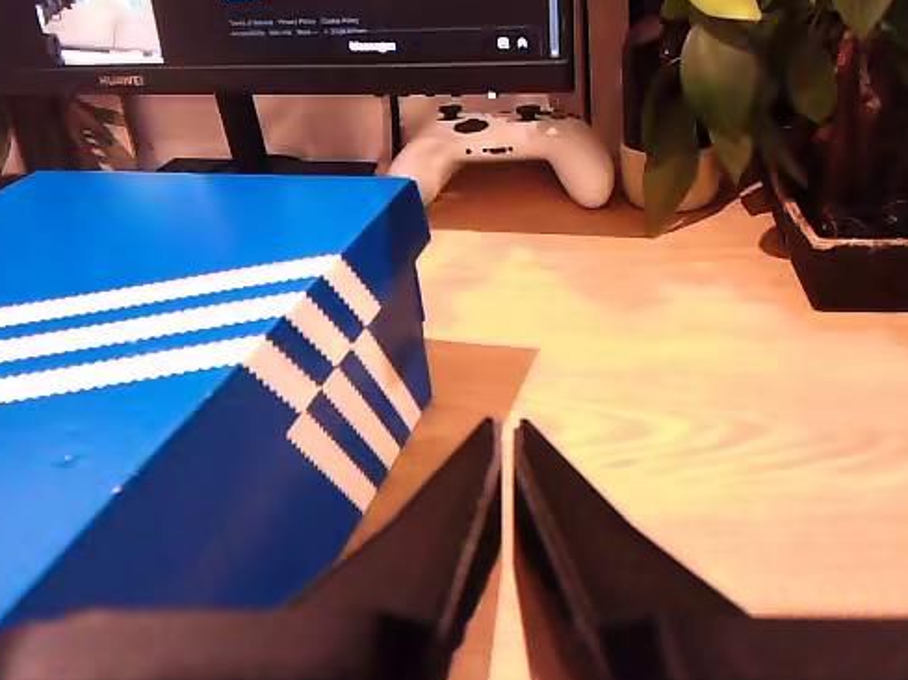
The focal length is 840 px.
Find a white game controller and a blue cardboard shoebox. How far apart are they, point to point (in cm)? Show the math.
White game controller: pixel (531, 132), depth ≈ 59.1 cm
Blue cardboard shoebox: pixel (160, 387), depth ≈ 23.3 cm
Difference across the image ≈ 17.3 cm
Depth difference = 59.1 − 23.3 = 35.8 cm
Total distance = √(difference across the image² + depth difference²) = √(17.3² + 35.8²) = 39.8 cm
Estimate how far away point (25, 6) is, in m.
0.521
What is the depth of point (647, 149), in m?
0.516
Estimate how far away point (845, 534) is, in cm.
31.3
